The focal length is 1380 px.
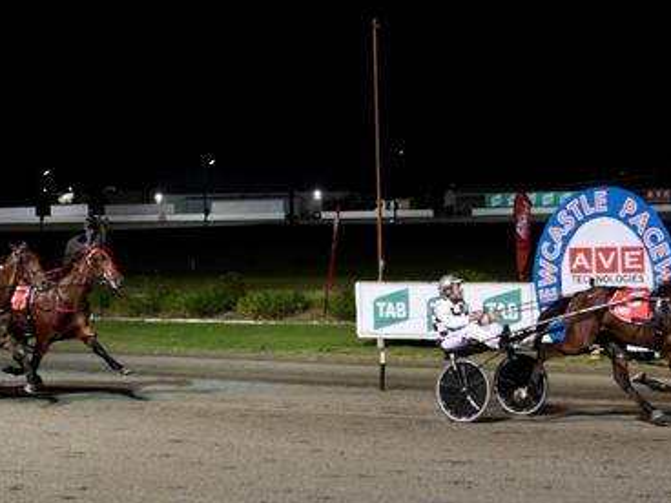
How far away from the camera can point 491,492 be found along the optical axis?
10148 millimetres

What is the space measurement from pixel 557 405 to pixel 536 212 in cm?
6027

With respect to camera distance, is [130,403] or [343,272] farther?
[343,272]

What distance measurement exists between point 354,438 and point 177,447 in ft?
5.52

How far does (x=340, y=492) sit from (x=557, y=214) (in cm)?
907

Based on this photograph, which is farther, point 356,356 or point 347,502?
point 356,356

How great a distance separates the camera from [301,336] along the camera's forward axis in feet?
78.5

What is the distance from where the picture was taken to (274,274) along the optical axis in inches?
1519

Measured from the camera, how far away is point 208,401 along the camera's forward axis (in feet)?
52.3

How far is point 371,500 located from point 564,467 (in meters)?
1.97

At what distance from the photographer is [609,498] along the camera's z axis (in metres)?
9.85

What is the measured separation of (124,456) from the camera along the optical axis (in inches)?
473

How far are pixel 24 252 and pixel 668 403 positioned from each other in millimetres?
7506

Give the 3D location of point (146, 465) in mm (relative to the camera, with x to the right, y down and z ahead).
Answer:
(-1584, 1800, 11544)

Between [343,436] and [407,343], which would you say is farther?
[407,343]

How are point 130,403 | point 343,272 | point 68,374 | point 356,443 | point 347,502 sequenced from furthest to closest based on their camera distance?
point 343,272, point 68,374, point 130,403, point 356,443, point 347,502

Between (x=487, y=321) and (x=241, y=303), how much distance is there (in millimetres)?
13811

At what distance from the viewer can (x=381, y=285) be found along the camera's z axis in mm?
22198

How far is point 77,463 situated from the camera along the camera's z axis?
1162 cm

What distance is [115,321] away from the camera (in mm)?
28244

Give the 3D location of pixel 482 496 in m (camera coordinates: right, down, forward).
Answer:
(1.06, 1.77, 10.02)

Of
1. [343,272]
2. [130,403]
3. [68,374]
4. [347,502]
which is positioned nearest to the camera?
[347,502]

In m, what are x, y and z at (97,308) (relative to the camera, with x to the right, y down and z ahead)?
(-5.20, 1.26, 30.03)
